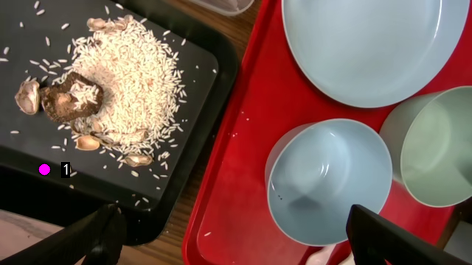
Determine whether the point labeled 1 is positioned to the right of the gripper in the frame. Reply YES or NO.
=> NO
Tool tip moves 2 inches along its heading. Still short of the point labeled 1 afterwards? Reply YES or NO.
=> YES
